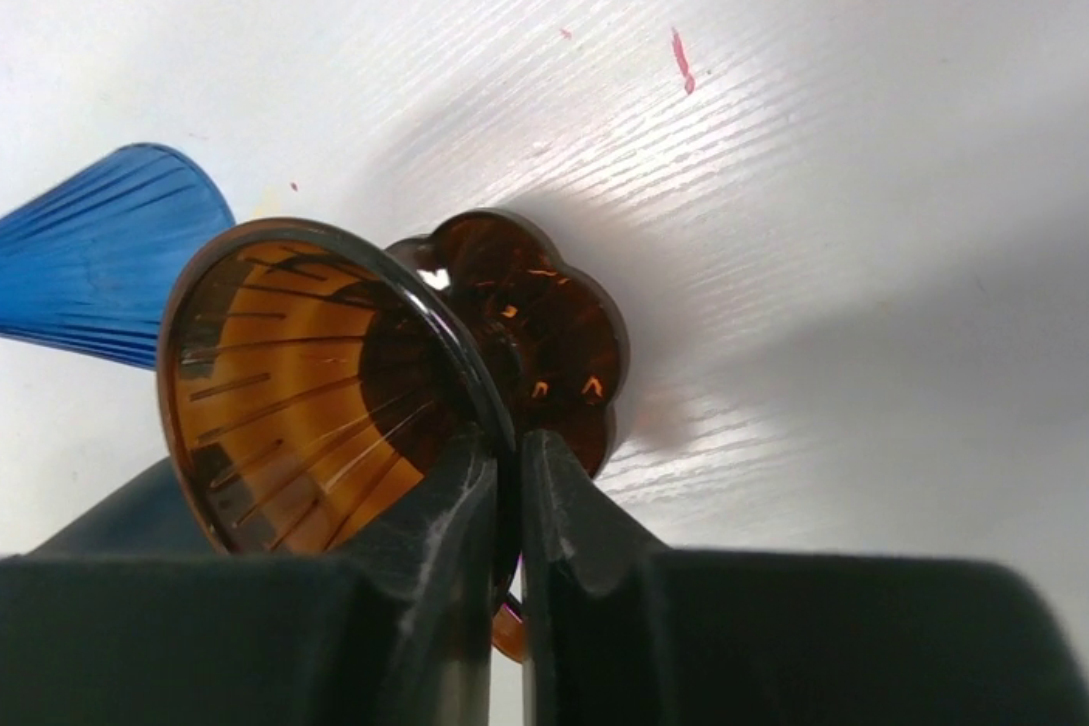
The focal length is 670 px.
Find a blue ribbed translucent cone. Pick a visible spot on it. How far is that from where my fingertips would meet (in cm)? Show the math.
Where the fingertips would meet: at (511, 442), depth ≈ 14.9 cm
Blue ribbed translucent cone: at (61, 277), depth ≈ 22.1 cm
Forward = object depth - fingertip depth = 22.1 - 14.9 = 7.2 cm
Right of the fingertips ≈ -15.2 cm
Down from the fingertips ≈ -4.6 cm
Straight-line distance = √(forward² + right² + down²) = √(7.2² + (-15.2)² + (-4.6)²) = 17.4 cm
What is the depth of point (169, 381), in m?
0.169
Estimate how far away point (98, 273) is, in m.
0.231
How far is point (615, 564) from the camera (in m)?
0.076
